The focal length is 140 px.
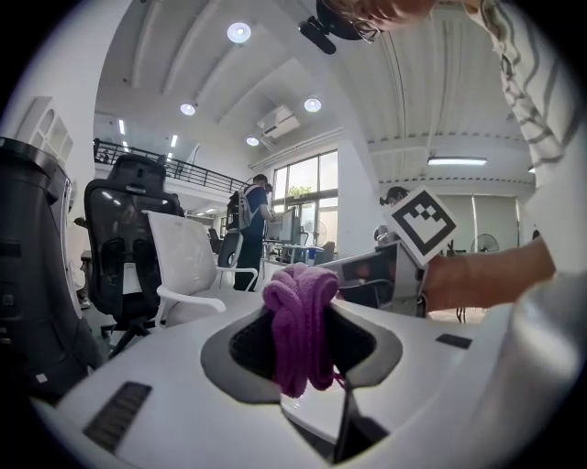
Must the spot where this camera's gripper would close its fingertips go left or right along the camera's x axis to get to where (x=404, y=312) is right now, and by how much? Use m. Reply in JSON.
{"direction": "right", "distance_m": 0.111}

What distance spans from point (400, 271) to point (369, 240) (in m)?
4.16

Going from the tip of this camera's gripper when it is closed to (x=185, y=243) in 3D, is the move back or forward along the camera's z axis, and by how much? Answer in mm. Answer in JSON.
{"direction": "forward", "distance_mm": 530}

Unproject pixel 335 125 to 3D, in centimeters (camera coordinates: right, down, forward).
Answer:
(132.2, -357.3, 379.6)

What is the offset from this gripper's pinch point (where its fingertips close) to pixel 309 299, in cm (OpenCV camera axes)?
(0.1, -1.4, -3.1)

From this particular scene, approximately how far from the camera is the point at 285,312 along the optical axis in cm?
7.6

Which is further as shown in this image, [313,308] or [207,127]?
[207,127]

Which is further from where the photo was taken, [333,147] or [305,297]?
[333,147]

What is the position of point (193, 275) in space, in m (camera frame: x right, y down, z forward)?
(-0.559, 0.228, 0.644)

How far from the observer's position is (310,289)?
8.1 centimetres

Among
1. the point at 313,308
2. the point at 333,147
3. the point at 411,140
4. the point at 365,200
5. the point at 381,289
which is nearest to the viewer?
the point at 313,308

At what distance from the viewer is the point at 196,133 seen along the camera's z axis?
155.25 inches

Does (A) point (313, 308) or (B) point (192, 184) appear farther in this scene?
(B) point (192, 184)

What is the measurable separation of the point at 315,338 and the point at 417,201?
15.5cm

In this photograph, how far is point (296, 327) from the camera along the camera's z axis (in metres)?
0.07

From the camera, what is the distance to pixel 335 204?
4595mm

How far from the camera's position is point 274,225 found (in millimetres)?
2090

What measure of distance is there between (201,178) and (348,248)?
595.2 cm

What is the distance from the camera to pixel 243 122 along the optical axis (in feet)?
14.56

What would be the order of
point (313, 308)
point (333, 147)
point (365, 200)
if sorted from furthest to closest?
point (333, 147) > point (365, 200) > point (313, 308)

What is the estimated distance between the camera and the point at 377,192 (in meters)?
3.59

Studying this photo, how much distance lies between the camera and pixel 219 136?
4653 millimetres

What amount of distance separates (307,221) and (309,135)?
321.1 centimetres

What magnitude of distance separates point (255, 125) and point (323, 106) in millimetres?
2782

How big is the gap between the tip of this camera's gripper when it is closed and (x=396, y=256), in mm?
98

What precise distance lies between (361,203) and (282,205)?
3361 mm

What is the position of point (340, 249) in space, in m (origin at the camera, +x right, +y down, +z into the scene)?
(1.430, 0.495, 4.205)
